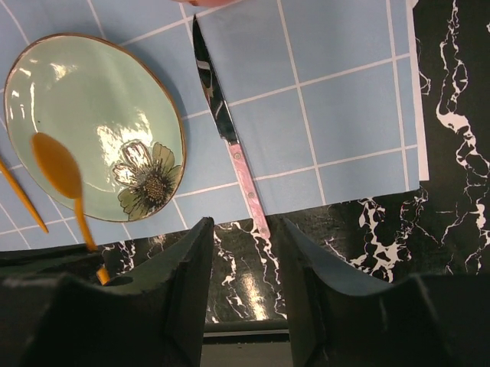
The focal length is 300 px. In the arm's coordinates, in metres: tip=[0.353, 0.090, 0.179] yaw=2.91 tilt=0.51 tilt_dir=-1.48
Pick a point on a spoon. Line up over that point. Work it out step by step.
Spoon: at (57, 162)
Going straight down, the gripper lands at: (275, 142)
Offset right in the image: about -0.117 m
Offset up in the image: about 0.022 m (as if seen from straight overhead; perspective puts the point's pixel below the landing spot)
Image right, in the arm's axes = (cos(yaw), sin(yaw)) = (cos(2.91), sin(2.91)) = (-0.973, 0.230)
Image up, in the arm's axes = (-sin(yaw), cos(yaw)) = (-0.230, -0.973)
Move = offset right * image right + offset up * image up = -0.117 * (-0.973, 0.230) + 0.022 * (-0.230, -0.973) = (0.109, -0.048) m
Goal = tip + move = (0.353, 0.090) + (0.109, -0.048) = (0.462, 0.042) m
Length of the move = sqrt(0.109^2 + (-0.048)^2) = 0.119 m
Lined up before the move (within 0.02 m)? 0.119 >= 0.02, so no
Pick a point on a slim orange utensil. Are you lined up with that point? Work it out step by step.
Slim orange utensil: at (14, 183)
Going straight down, the gripper lands at: (275, 142)
Offset right in the image: about -0.324 m
Offset up in the image: about -0.061 m
Image right, in the arm's axes = (cos(yaw), sin(yaw)) = (cos(2.91), sin(2.91)) = (-0.973, 0.230)
Image up, in the arm's axes = (-sin(yaw), cos(yaw)) = (-0.230, -0.973)
Move = offset right * image right + offset up * image up = -0.324 * (-0.973, 0.230) + (-0.061) * (-0.230, -0.973) = (0.329, -0.015) m
Goal = tip + move = (0.353, 0.090) + (0.329, -0.015) = (0.682, 0.075) m
Length of the move = sqrt(0.329^2 + (-0.015)^2) = 0.329 m
Lined up (within 0.02 m)? 0.329 >= 0.02, so no
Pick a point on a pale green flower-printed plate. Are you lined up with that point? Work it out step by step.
Pale green flower-printed plate: at (77, 89)
Going straight down, the gripper lands at: (275, 142)
Offset right in the image: about -0.200 m
Offset up in the image: about 0.052 m
Image right, in the arm's axes = (cos(yaw), sin(yaw)) = (cos(2.91), sin(2.91)) = (-0.973, 0.230)
Image up, in the arm's axes = (-sin(yaw), cos(yaw)) = (-0.230, -0.973)
Move = offset right * image right + offset up * image up = -0.200 * (-0.973, 0.230) + 0.052 * (-0.230, -0.973) = (0.183, -0.097) m
Goal = tip + move = (0.353, 0.090) + (0.183, -0.097) = (0.536, -0.007) m
Length of the move = sqrt(0.183^2 + (-0.097)^2) = 0.207 m
Lined up (within 0.02 m)? 0.207 >= 0.02, so no
